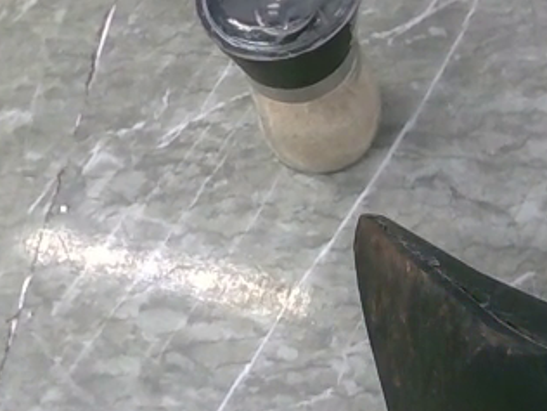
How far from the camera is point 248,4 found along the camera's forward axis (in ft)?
0.806

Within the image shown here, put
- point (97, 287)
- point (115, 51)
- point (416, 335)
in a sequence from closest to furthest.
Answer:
point (416, 335)
point (97, 287)
point (115, 51)

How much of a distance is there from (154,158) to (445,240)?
161 millimetres

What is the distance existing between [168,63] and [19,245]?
0.456ft

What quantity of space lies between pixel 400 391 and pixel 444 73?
10.63 inches

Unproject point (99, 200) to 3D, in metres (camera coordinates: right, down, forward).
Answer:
(-0.100, -0.003, 0.384)

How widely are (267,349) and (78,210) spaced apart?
0.439 ft

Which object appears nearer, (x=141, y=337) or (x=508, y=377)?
(x=508, y=377)

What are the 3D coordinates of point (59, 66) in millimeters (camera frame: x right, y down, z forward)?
(-136, -88, 417)

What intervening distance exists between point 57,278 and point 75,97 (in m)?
0.112

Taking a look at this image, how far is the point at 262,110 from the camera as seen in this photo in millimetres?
320

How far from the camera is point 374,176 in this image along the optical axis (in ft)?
1.173

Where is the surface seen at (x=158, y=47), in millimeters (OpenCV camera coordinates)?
(-70, -96, 405)

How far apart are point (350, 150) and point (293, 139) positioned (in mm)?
32

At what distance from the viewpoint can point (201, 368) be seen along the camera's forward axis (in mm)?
346

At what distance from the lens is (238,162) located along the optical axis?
0.374 meters

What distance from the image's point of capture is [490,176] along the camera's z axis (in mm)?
347

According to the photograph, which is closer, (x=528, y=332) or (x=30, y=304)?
(x=528, y=332)

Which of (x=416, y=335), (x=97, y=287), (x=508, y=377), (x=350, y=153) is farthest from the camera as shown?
(x=97, y=287)

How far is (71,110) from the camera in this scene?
40.5cm

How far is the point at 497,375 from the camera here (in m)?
0.087

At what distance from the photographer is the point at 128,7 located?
16.48 inches
